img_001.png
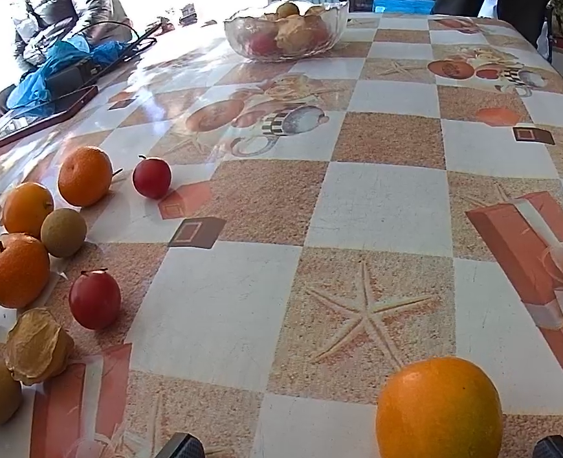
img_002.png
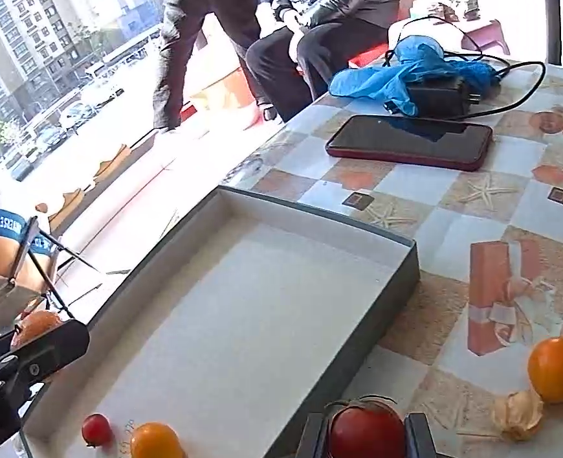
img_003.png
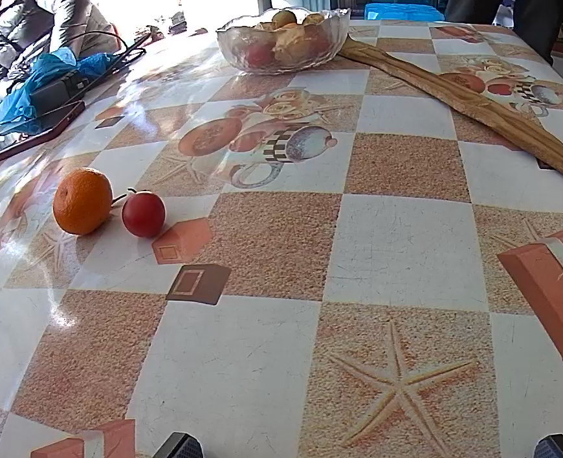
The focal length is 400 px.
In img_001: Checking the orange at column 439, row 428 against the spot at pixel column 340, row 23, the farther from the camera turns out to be the spot at pixel column 340, row 23.
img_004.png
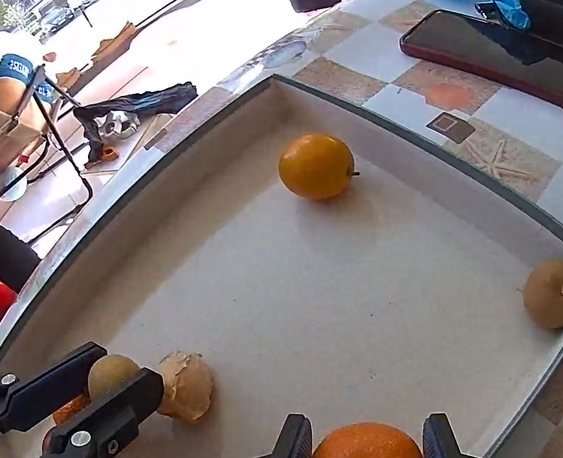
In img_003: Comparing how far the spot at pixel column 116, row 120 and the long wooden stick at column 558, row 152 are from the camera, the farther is the spot at pixel column 116, row 120.
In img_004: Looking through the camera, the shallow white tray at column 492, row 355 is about 5.3 inches away.
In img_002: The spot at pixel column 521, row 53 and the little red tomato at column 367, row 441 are 59.0 inches apart.
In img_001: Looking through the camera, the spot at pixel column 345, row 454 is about 3.9 inches away.
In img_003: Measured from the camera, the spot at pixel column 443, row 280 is 5.4 inches away.
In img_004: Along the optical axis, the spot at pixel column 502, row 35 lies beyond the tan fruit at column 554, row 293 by 4.9 inches.
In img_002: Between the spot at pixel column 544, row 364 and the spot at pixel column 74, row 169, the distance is 83.2 inches.
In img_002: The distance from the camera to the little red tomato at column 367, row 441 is 3.9 inches.
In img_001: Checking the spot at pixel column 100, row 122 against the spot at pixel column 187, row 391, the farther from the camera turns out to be the spot at pixel column 100, row 122.
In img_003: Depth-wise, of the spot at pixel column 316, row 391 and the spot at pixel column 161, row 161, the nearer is the spot at pixel column 316, row 391.
